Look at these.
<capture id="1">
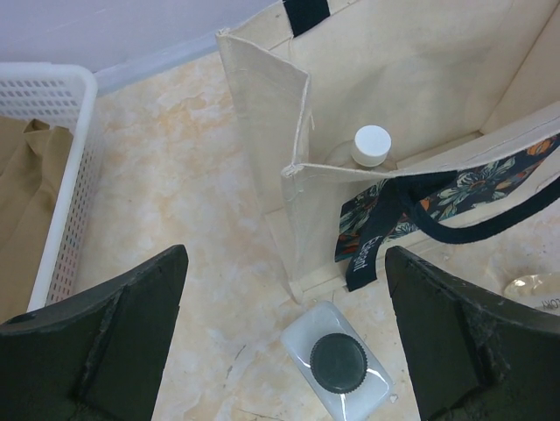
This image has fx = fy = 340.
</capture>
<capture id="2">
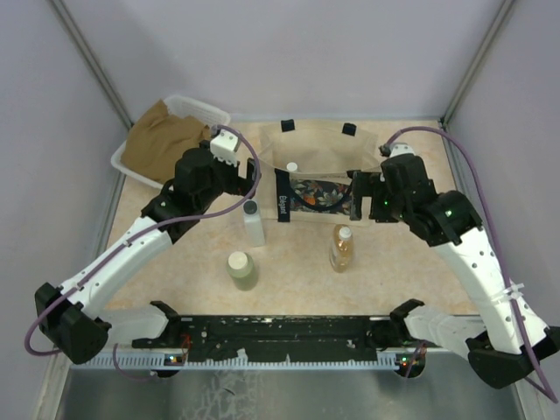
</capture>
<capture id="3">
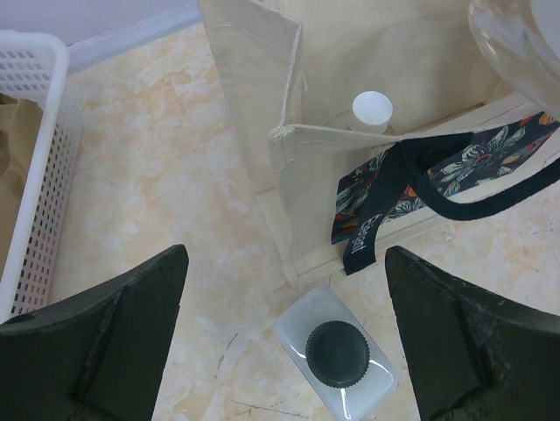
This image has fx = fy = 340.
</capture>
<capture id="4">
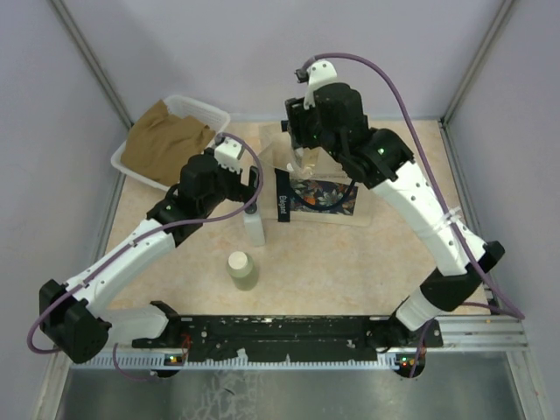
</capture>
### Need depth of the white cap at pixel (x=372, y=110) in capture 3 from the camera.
Roughly 25cm.

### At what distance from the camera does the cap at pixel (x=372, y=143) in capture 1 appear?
Looks like 28cm.

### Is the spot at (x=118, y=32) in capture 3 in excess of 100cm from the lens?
No

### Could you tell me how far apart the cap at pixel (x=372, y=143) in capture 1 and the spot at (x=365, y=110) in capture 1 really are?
About 12cm, straight-line.

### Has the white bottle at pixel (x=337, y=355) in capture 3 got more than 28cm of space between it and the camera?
No

